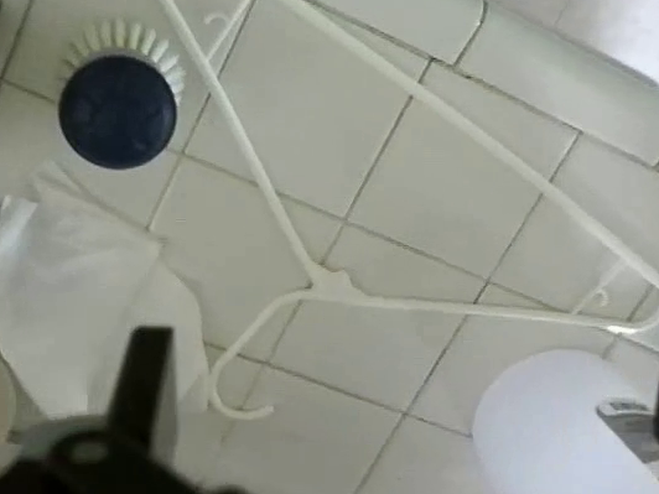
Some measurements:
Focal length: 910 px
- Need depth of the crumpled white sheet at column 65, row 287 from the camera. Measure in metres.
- 0.518 metres
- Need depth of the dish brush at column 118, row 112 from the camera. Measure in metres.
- 0.436 metres
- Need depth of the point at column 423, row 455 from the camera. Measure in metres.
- 0.661 metres
